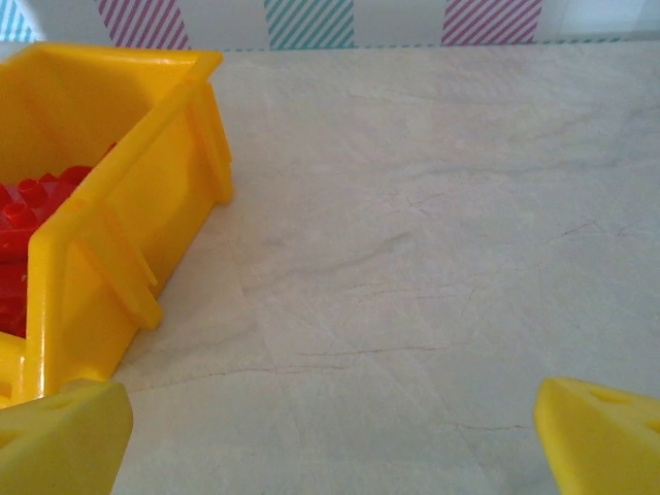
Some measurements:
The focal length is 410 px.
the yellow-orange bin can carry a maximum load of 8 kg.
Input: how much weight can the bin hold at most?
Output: 8 kg
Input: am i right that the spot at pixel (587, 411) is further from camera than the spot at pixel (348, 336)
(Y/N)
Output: N
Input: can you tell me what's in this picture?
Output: a yellow-orange bin with red plastic pieces in it sits at the left of a pale marble-look surface, with two yellow gripper fingers at the bottom corners and a striped pattern along the back.
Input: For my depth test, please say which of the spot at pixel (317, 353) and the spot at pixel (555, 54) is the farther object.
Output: The spot at pixel (555, 54)
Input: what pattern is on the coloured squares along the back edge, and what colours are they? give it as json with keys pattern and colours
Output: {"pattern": "diagonal stripes", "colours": ["teal", "pinkish purple"]}
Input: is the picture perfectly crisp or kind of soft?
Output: it's a bit soft and grainy, though most things are still easy to make out.
